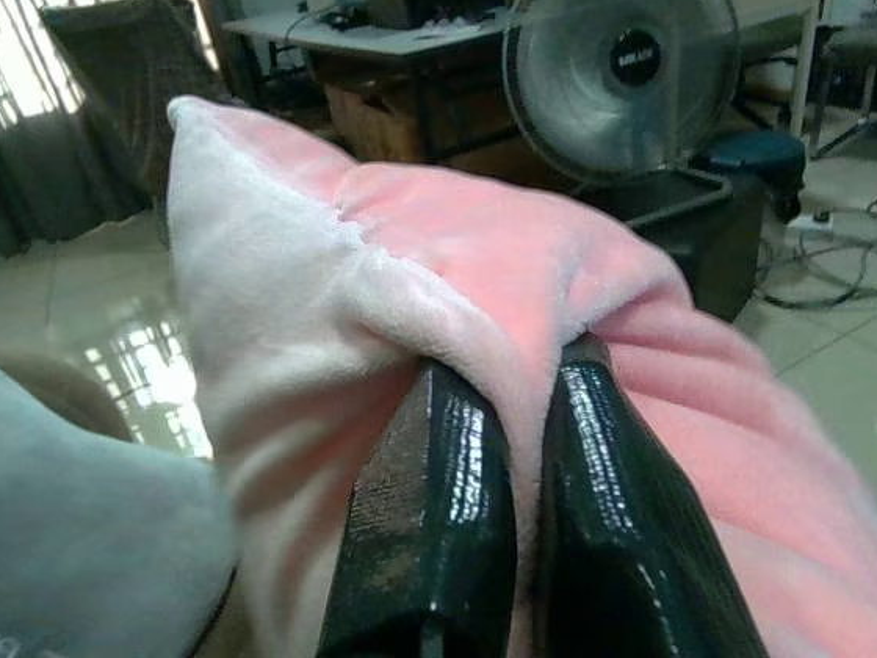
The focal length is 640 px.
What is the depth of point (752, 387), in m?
0.116
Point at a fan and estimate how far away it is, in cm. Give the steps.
Location: (620, 35)
Opposite edges: (505, 76), (736, 76)
Span in pixels = 736 - 505 = 231 px
Real span ≈ 40.9 cm
Depth = focal length * real span / span in pixels = 640 * 40.9 / 231 = 113.3 cm
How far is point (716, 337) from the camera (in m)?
0.125
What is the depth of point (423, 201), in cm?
15.4
